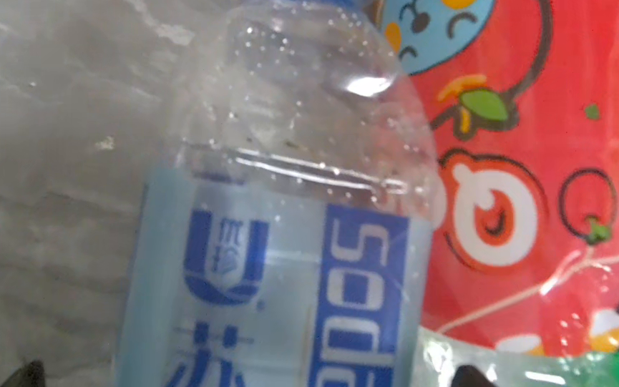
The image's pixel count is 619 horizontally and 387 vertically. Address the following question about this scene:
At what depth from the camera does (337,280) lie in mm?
86

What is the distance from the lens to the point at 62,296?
0.118m

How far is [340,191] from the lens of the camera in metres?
0.087

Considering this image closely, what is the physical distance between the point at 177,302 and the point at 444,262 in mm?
57

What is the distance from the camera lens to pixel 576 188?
0.101 metres

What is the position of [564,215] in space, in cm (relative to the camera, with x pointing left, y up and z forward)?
(-4.8, -0.3, 10.1)

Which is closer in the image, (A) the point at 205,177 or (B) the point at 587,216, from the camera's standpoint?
(A) the point at 205,177

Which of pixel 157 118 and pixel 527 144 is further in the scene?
pixel 157 118

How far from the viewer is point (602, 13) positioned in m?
0.099

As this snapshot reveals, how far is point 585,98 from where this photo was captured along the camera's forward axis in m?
0.100

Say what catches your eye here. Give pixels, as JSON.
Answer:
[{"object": "clear soda-water bottle", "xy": [274, 295]}]

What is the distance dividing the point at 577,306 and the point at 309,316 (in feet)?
0.186

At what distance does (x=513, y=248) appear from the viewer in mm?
103

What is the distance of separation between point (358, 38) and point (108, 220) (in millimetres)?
76

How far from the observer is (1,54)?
10.6cm

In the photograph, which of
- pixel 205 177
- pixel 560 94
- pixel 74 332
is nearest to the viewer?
pixel 205 177

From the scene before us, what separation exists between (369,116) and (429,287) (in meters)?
0.040

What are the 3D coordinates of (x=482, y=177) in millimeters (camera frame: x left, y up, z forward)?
(-34, 4, 103)
